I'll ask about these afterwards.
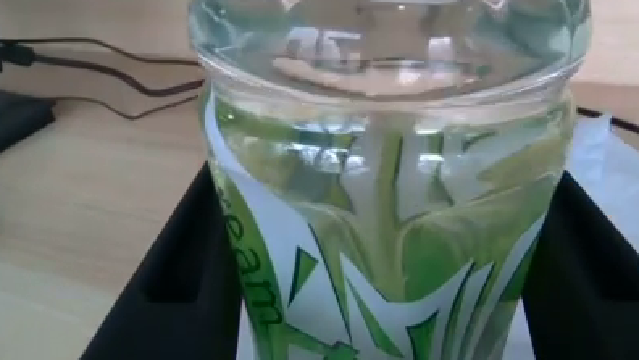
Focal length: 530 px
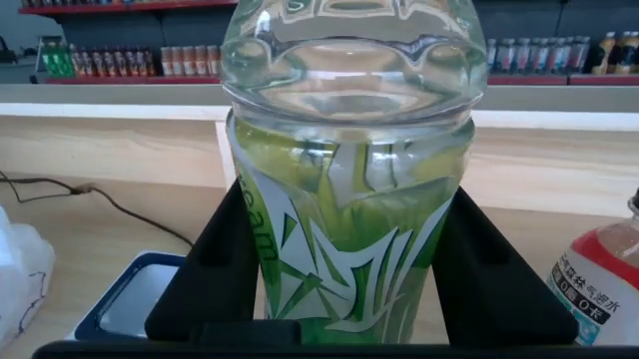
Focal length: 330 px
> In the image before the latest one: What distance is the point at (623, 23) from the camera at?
0.347 m
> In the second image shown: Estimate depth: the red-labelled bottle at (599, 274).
0.141 m
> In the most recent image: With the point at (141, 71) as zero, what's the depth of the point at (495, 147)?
-1.506 m
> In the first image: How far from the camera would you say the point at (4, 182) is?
0.363 m
